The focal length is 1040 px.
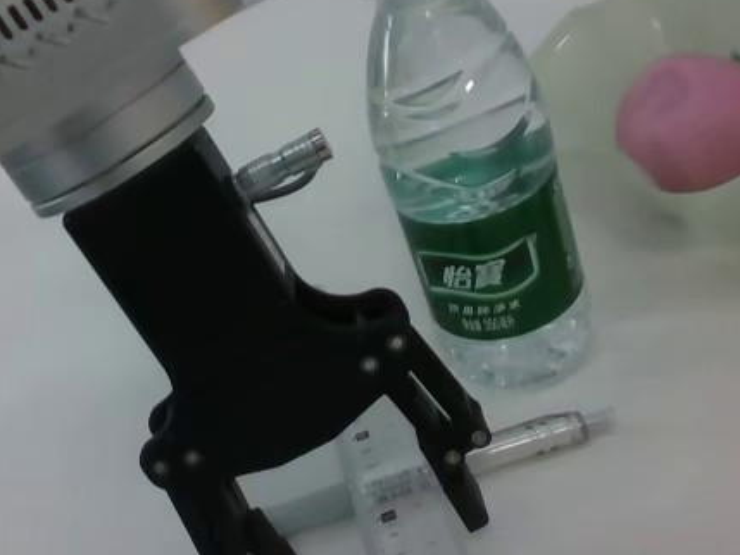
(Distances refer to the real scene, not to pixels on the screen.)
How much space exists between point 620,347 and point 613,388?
0.073 ft

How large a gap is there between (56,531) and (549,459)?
7.72 inches

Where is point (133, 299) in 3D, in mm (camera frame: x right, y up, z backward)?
(-60, -5, -263)

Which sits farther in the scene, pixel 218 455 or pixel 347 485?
pixel 347 485

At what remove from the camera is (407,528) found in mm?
360

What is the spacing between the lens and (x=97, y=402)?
474mm

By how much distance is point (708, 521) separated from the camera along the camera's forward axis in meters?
0.33

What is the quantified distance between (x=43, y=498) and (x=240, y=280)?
21.5 cm

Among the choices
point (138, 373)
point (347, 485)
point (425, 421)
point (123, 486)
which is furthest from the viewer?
point (138, 373)

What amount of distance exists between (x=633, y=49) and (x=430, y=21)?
0.22 meters

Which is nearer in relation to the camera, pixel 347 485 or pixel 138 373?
pixel 347 485

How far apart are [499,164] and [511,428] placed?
0.10 meters

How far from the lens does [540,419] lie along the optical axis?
37.4 cm

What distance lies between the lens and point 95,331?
523 millimetres

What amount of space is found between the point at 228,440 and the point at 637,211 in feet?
0.83

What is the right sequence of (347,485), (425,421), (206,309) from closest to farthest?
(206,309)
(425,421)
(347,485)

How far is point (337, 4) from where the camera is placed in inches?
31.34

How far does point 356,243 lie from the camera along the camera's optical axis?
516 mm

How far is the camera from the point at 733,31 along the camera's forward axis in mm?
524

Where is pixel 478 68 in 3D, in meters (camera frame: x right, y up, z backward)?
(0.034, 0.066, -0.334)

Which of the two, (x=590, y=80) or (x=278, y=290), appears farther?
(x=590, y=80)

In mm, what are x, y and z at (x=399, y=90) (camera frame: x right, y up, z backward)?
(9, 61, -339)

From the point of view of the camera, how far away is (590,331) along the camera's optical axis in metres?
0.41
